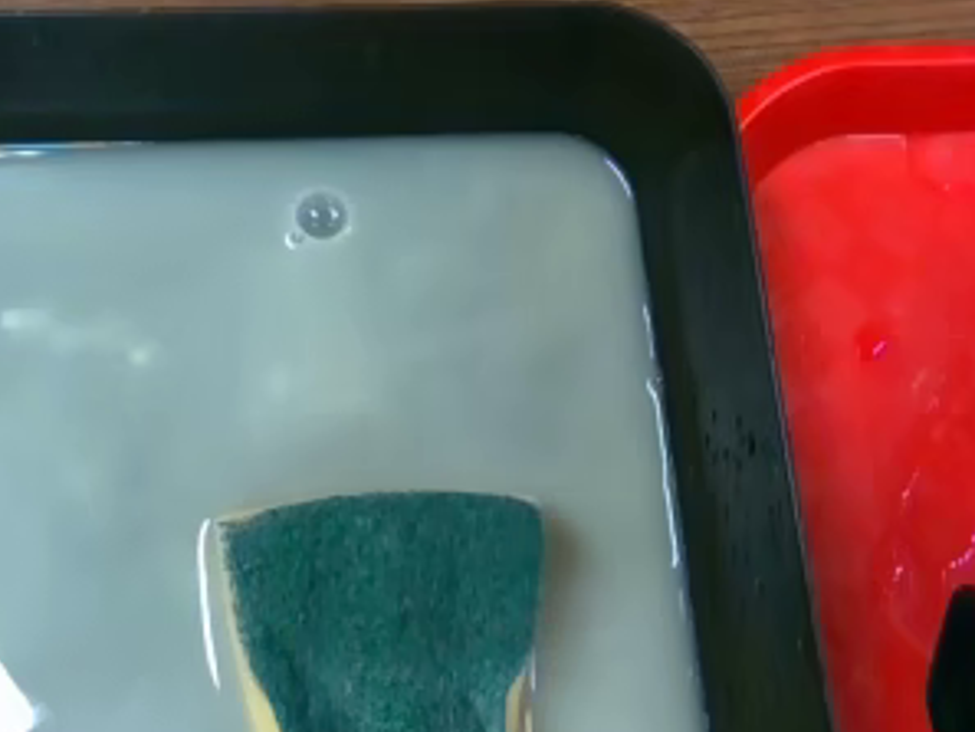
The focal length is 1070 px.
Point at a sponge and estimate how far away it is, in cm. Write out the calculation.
Position in the image: (382, 582)
Opposite edges: (247, 676), (523, 676)
Size in the image = 523 − 247 = 276 px
True size ≈ 4.6 cm
Depth = focal length × true size ÷ size in the image = 1070 × 4.6 ÷ 276 = 17.8 cm
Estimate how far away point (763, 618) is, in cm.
17.5
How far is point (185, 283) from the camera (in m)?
0.215
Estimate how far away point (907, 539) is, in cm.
20.6
